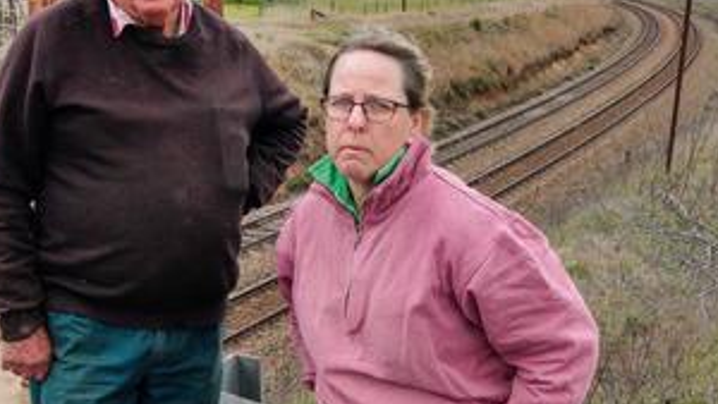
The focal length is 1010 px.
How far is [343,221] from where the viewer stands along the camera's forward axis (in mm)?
2449

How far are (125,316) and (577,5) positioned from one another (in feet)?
168

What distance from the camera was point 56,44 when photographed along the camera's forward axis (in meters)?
2.51

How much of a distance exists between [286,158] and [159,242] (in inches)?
23.1

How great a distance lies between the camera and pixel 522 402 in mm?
2169

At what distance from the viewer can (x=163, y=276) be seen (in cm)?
262

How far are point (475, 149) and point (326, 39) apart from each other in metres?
5.27

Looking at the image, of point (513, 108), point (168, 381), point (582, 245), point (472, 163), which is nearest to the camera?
point (168, 381)

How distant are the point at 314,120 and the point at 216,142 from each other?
15.9m

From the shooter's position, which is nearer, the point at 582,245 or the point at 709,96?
the point at 582,245

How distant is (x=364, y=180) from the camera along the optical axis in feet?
7.78

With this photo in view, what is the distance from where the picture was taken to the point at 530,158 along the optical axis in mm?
20107

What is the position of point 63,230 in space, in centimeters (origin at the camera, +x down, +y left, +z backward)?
(7, 76, -259)

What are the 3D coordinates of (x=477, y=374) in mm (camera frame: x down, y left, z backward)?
(390, -268, -2272)

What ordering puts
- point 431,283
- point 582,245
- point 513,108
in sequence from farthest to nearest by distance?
point 513,108 → point 582,245 → point 431,283

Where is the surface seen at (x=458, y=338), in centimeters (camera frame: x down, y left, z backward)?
(30, -22, -225)

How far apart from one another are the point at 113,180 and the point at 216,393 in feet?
2.33

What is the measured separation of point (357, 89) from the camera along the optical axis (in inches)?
92.6

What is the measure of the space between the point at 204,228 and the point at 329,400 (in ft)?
1.91

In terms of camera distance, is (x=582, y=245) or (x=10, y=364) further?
(x=582, y=245)

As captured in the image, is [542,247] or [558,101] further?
[558,101]

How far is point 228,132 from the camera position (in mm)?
2697

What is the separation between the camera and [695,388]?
675 centimetres
